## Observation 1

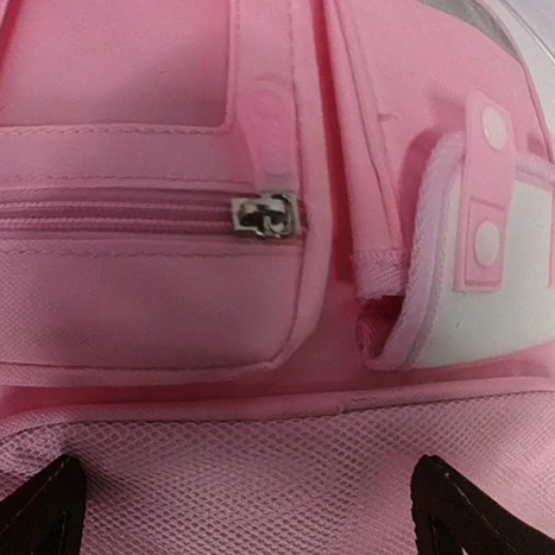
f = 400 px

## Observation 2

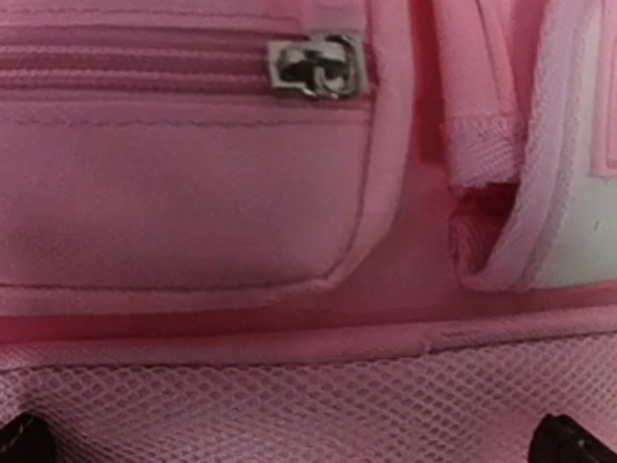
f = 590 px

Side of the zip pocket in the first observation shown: left.
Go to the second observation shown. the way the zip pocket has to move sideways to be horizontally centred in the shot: right.
